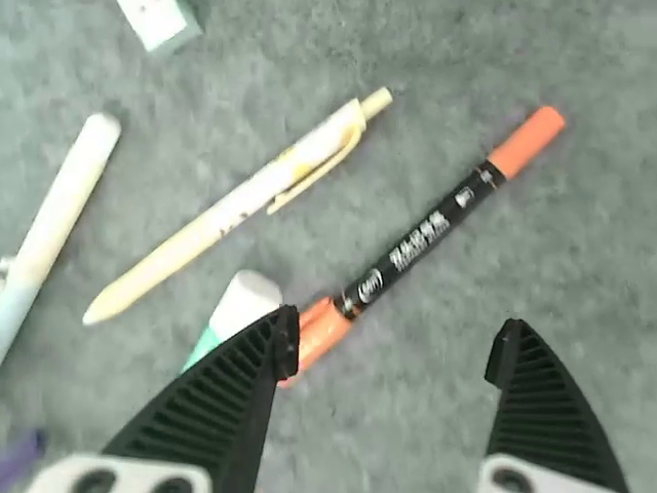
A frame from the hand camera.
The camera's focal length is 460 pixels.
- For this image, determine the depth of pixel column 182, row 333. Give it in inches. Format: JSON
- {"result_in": 7.9}
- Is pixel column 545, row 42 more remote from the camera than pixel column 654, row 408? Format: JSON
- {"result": false}
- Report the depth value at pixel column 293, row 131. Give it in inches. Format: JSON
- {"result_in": 6.7}
